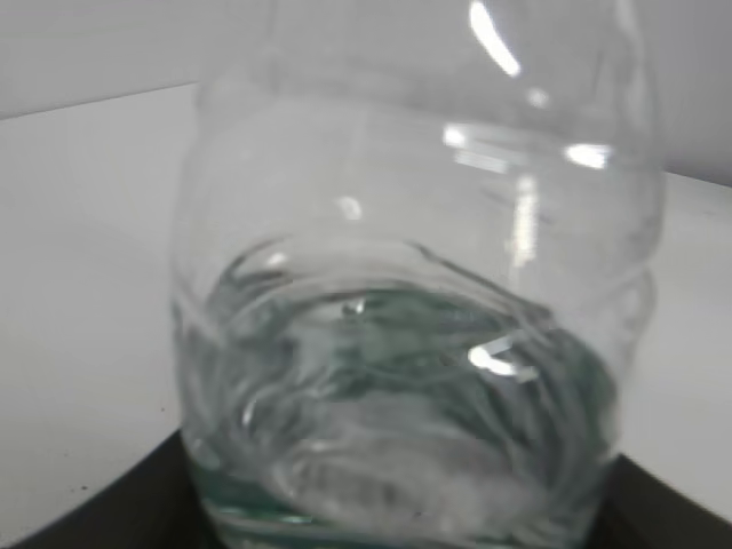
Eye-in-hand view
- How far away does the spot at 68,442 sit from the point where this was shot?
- 0.179m.
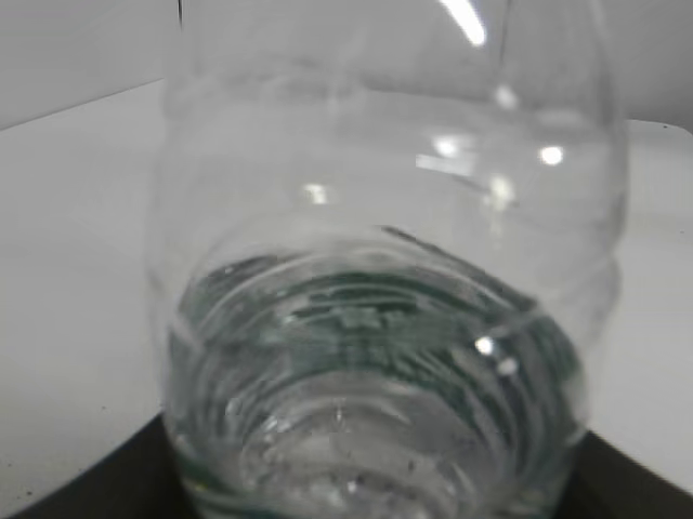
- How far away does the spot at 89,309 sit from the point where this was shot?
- 0.241m.
